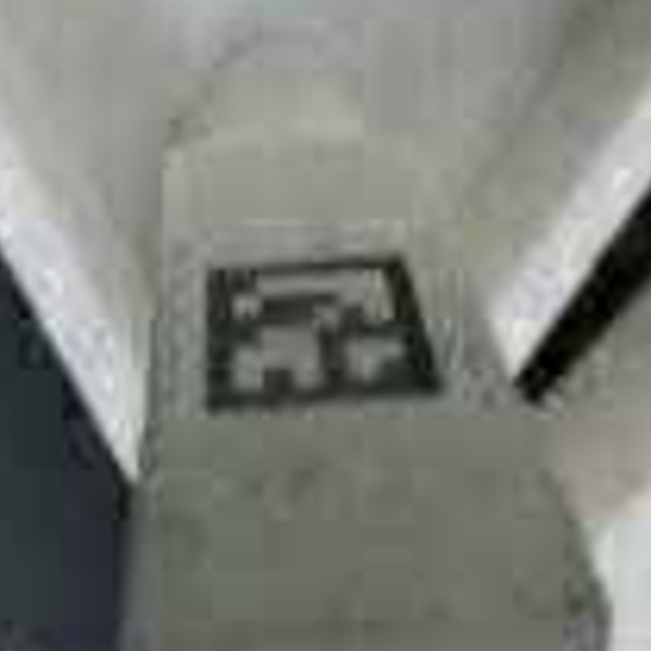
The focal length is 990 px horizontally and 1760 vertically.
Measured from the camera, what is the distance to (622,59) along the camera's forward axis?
0.479 ft

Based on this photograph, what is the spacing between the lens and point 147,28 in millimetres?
149

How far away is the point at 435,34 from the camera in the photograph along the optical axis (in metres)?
0.154

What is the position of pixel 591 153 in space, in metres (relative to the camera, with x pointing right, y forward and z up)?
(0.036, 0.137, 0.013)

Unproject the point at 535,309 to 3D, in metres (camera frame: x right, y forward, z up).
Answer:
(0.028, 0.135, 0.001)

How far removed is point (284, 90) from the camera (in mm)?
148

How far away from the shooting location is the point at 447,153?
0.157m

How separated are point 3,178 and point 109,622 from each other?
0.186ft

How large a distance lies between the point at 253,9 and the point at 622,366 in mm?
65

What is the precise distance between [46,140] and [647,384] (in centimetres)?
9.1

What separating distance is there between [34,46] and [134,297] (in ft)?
0.087

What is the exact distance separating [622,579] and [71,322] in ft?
0.255

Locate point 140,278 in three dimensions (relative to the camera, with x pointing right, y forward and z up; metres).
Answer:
(-0.029, 0.153, 0.004)

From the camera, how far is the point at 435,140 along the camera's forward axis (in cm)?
15.7

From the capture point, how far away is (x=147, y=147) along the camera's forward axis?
151 millimetres

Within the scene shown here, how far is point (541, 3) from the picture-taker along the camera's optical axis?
0.155 metres

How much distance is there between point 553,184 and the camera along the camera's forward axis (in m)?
0.141
